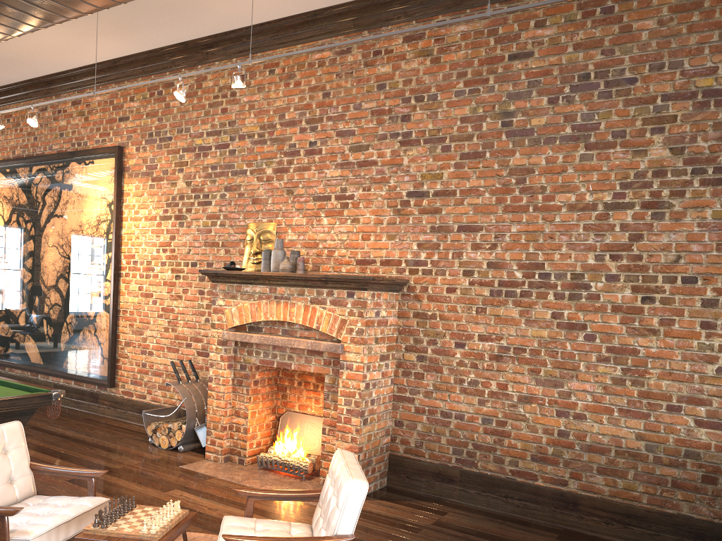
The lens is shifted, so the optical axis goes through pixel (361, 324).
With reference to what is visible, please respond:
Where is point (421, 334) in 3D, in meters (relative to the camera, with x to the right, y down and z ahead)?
(0.54, 0.09, 5.56)

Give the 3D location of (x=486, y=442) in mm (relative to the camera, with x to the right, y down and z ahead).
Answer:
(1051, 999, 5249)

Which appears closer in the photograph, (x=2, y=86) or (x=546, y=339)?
(x=546, y=339)

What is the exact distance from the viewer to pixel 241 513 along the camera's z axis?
485 centimetres

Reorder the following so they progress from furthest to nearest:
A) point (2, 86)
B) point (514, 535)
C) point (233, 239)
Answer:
point (2, 86) → point (233, 239) → point (514, 535)

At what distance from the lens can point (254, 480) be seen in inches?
223

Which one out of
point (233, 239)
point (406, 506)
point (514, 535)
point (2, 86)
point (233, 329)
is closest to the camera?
point (514, 535)

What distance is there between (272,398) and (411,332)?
1.70 m

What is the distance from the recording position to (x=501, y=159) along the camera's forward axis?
16.9ft

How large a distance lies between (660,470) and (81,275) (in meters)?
7.05

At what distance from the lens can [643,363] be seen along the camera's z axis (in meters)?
4.59

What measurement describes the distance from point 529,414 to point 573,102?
2470mm

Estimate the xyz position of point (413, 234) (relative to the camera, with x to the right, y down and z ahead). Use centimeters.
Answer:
(47, -80, 559)

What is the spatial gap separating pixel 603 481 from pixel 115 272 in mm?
6026

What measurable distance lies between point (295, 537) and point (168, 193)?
538 centimetres

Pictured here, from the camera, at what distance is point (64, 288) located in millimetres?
8347

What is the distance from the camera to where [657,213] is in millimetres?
4528

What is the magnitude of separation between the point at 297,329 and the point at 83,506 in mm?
2578

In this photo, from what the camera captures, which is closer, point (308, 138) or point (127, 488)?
point (127, 488)

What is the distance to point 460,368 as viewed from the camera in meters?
5.36

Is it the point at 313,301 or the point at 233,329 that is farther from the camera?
the point at 233,329

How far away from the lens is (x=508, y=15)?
201 inches

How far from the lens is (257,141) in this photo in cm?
655
